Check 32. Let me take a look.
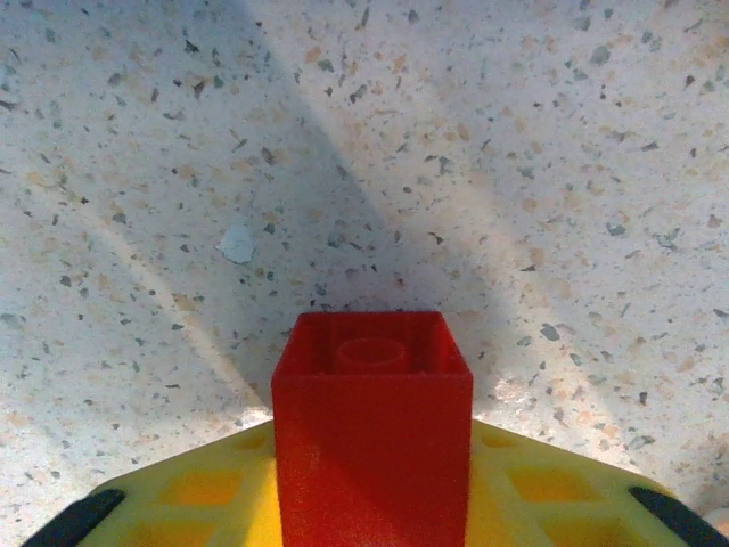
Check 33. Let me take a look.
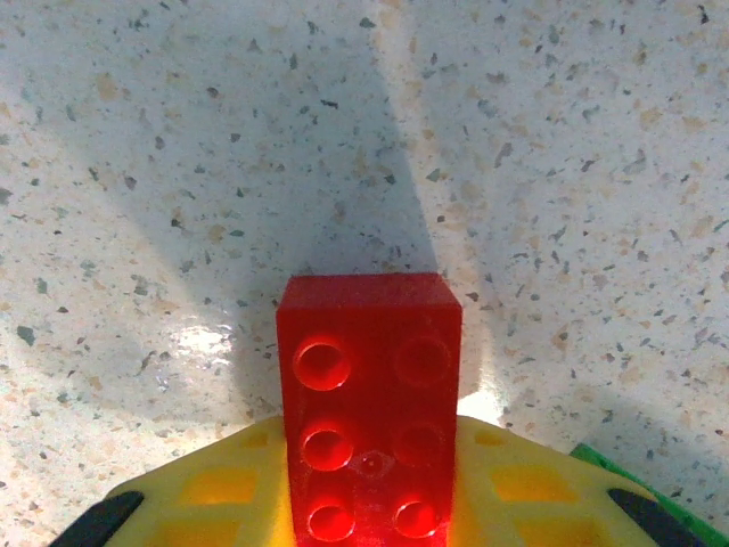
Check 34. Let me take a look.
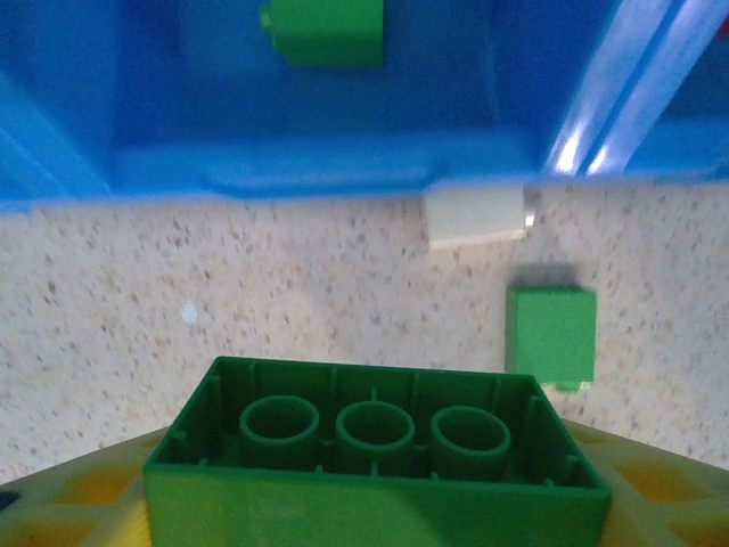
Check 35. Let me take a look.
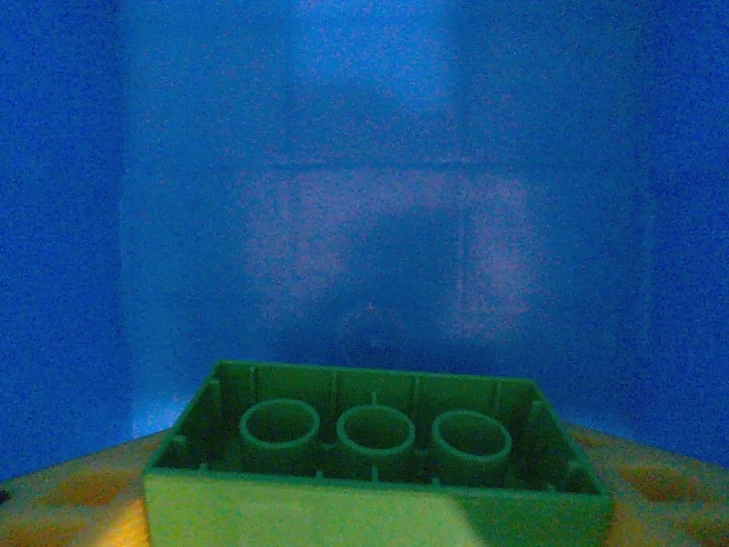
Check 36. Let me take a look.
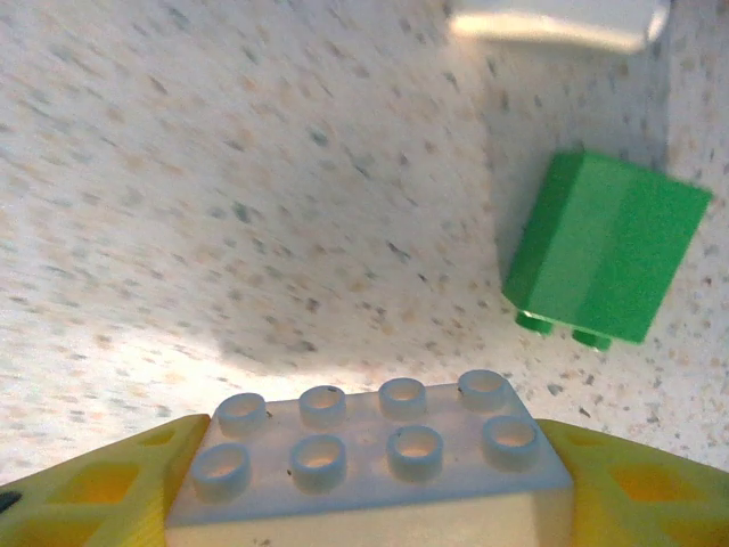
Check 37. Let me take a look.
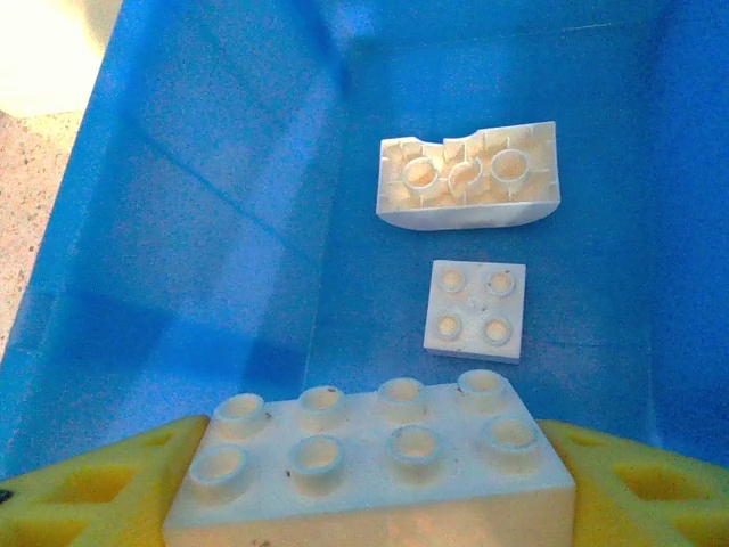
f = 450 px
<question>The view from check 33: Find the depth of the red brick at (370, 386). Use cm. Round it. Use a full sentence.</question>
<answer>The red brick at (370, 386) sits 8cm from the camera.</answer>
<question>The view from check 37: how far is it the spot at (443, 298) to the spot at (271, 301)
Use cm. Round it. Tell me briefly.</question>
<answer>Straight-line distance, the spot at (443, 298) to the spot at (271, 301): 6cm.</answer>
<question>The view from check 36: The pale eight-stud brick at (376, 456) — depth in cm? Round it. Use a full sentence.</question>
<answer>Measured from the camera, the pale eight-stud brick at (376, 456) is 8cm away.</answer>
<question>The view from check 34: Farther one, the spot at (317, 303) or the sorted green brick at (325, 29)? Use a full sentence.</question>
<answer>Depth comparison of the spot at (317, 303) and the sorted green brick at (325, 29): the farther is the spot at (317, 303).</answer>
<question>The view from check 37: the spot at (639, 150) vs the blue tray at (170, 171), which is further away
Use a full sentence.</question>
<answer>When the spot at (639, 150) and the blue tray at (170, 171) are compared by camera distance, the farther is the spot at (639, 150).</answer>
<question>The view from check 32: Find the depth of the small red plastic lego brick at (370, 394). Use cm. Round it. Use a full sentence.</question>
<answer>The camera sees the small red plastic lego brick at (370, 394) at a depth of 7cm.</answer>
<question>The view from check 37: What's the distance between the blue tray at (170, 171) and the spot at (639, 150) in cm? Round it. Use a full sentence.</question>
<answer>Between the blue tray at (170, 171) and the spot at (639, 150), the distance is 16cm.</answer>
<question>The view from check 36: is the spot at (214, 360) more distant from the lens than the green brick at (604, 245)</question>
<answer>Yes</answer>
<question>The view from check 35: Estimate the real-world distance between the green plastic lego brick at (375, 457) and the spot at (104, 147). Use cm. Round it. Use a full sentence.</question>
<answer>From the green plastic lego brick at (375, 457) to the spot at (104, 147) it is 9cm.</answer>
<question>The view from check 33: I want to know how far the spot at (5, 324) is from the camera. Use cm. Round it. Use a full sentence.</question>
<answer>The depth of the spot at (5, 324) is 9cm.</answer>
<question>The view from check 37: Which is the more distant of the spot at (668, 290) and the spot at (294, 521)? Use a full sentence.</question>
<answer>Of the spot at (668, 290) and the spot at (294, 521), the camera is farther from the spot at (668, 290).</answer>
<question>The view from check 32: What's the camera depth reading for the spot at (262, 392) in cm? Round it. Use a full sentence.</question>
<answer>Looking through the camera, the spot at (262, 392) is about 11cm away.</answer>
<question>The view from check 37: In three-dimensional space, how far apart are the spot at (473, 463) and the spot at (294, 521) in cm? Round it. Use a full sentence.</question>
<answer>The segment joining the spot at (473, 463) and the spot at (294, 521) has a length of 3cm.</answer>
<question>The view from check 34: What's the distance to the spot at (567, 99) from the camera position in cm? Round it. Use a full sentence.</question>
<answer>The range from the camera to the spot at (567, 99) is 11cm.</answer>
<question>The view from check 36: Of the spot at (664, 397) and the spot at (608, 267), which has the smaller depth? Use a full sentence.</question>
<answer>Of the two, the spot at (664, 397) and the spot at (608, 267), the one nearest the camera is the spot at (608, 267).</answer>
